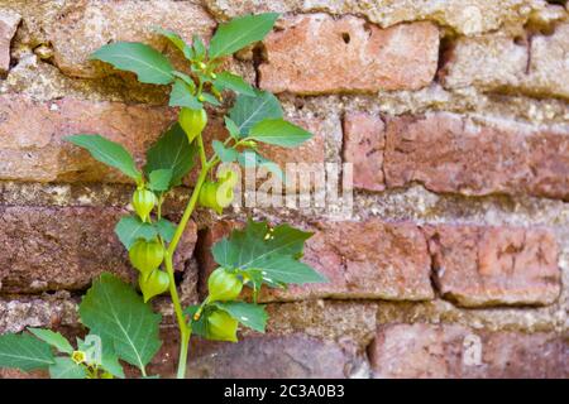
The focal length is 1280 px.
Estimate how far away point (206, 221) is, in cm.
128.8
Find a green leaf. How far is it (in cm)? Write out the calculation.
Location: (267, 254)
Endpoints: (216, 243), (325, 278)
Size in the image = sqrt((325 - 216)^2 + (278 - 243)^2) = 114 px
Real size ≈ 11.1 cm
Distance = focal length * real size / size in the image = 1280 * 11.1 / 114 = 124.6 cm
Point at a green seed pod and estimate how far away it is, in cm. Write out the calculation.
Location: (219, 191)
Endpoints: (208, 206), (234, 172)
Size in the image = sqrt((234 - 208)^2 + (206 - 172)^2) = 43 px
Real size ≈ 4.2 cm
Distance = focal length * real size / size in the image = 1280 * 4.2 / 43 = 125.0 cm
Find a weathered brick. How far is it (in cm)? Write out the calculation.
Location: (354, 263)
Endpoints: (202, 258), (428, 263)
Size in the image = sqrt((428 - 202)^2 + (263 - 258)^2) = 226 px
Real size ≈ 23.1 cm
Distance = focal length * real size / size in the image = 1280 * 23.1 / 226 = 130.8 cm
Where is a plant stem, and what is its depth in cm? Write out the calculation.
Location: (170, 261)
Endpoints: (177, 375), (200, 135)
Size in the image = sqrt((200 - 177)^2 + (375 - 135)^2) = 241 px
Real size ≈ 23.3 cm
Distance = focal length * real size / size in the image = 1280 * 23.3 / 241 = 123.8 cm
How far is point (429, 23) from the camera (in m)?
1.342
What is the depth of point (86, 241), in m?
1.249
